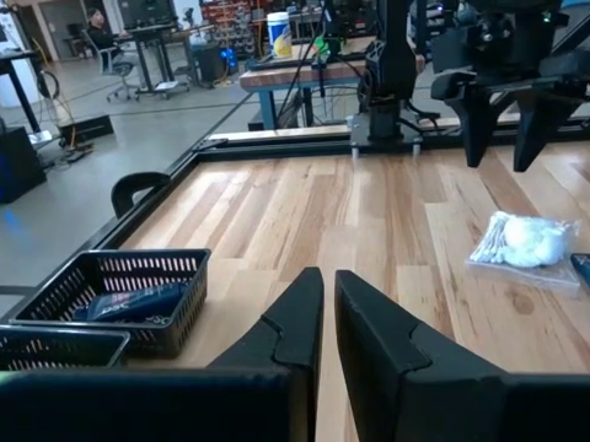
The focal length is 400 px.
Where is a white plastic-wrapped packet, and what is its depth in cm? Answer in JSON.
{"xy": [524, 251], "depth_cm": 39.7}
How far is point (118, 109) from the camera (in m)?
5.013
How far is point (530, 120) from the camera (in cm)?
34.9
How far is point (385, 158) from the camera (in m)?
0.700
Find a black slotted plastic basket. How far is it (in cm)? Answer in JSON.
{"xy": [103, 271], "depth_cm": 43.3}
